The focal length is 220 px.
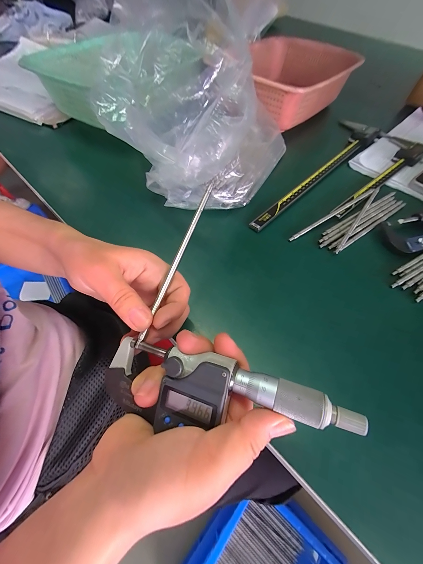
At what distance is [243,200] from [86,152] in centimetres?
27.7

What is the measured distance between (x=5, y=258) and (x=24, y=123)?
32.6 cm

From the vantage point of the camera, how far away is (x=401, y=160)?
1.193ft

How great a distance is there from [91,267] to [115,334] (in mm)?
176

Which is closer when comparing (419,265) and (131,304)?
(131,304)

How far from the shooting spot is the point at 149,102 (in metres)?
0.282

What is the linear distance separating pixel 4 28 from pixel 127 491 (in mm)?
1040

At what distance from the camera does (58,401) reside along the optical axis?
25.4cm

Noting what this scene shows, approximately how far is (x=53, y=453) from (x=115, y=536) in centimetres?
19.4

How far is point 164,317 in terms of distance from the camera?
162mm

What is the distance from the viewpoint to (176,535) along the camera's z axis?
62.8 cm

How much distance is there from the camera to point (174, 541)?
624mm

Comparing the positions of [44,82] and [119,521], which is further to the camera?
[44,82]

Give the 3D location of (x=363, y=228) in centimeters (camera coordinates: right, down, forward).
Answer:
(19.9, -7.1, 28.9)

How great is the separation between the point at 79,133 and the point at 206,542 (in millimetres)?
955

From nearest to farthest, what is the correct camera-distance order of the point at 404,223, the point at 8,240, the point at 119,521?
the point at 119,521 → the point at 8,240 → the point at 404,223

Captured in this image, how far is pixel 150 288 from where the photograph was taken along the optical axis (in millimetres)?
182

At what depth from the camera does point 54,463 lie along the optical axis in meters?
0.232

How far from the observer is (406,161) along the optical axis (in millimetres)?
361

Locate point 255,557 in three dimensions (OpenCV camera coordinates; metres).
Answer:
(0.103, 0.648, 0.520)

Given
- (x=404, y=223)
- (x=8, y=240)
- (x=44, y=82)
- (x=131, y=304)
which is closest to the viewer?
(x=131, y=304)

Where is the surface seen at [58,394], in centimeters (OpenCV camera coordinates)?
(-17.7, 13.0, 25.5)

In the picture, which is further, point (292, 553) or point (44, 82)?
point (292, 553)
